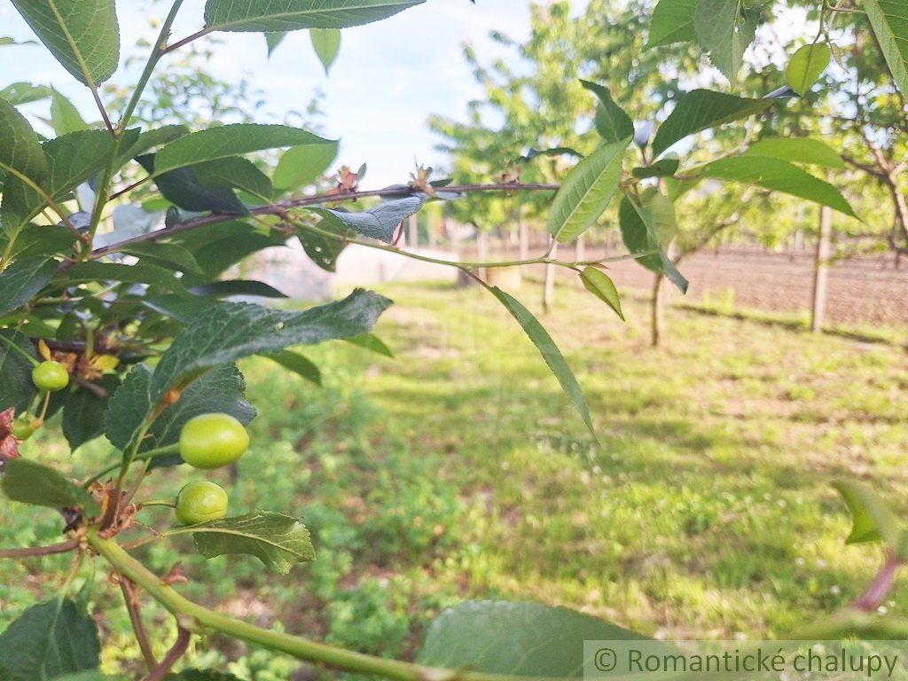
Of the green leaf located at [260, 335] and the point at [258, 525], the more remote from the camera is the point at [258, 525].
Of the green unripe fruit located at [213, 441] and the point at [35, 156], the more remote from the camera is the point at [35, 156].
Of the thin twig located at [137, 622] and the point at [40, 172], the more remote from the camera is the point at [40, 172].
Looking through the camera, the point at [90, 1] is about 9.3 inches away.
